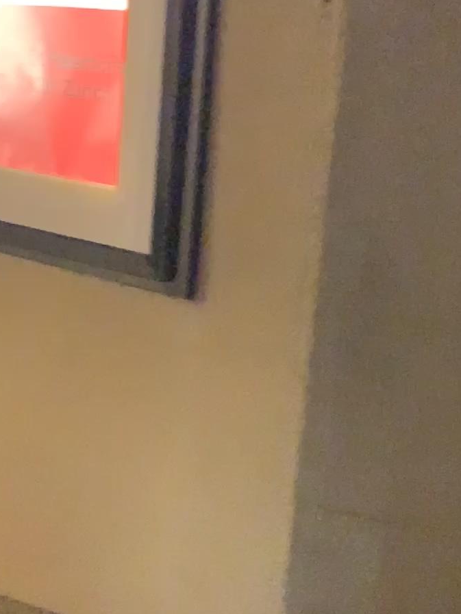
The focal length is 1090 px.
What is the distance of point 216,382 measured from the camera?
1516 mm

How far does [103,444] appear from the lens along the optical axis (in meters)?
1.70

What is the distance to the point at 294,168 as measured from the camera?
1393 millimetres

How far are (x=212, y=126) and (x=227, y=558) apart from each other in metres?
0.60

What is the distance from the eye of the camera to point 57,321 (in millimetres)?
1756

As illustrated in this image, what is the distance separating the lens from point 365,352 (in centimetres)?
137

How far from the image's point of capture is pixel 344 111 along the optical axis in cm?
133

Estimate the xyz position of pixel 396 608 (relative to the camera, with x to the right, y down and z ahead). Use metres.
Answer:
(0.22, 0.40, 1.43)

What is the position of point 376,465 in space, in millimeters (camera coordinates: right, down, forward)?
(187, 204, 1390)

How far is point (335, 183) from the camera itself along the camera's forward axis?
135 centimetres

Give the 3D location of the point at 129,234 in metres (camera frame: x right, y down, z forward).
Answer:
(-0.14, -0.10, 1.57)

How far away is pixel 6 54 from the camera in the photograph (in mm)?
1939

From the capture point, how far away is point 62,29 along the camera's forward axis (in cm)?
181
